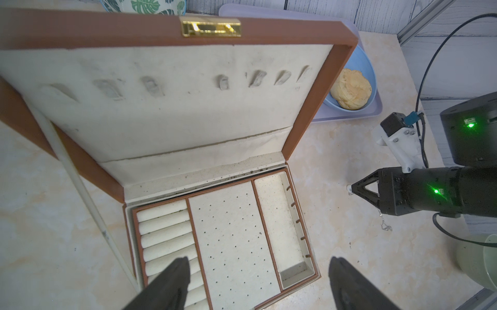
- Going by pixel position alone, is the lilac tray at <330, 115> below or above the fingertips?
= above
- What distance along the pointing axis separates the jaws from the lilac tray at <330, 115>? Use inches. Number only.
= 13.2
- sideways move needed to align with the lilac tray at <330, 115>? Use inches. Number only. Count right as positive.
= 6.8
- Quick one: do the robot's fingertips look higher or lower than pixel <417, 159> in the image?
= lower
